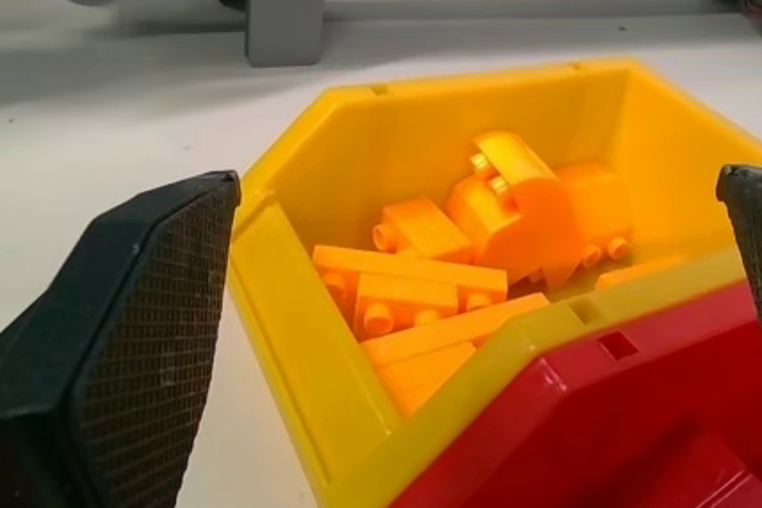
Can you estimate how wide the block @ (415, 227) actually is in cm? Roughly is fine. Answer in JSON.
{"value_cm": 3}
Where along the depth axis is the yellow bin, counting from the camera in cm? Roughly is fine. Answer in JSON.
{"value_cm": 24}
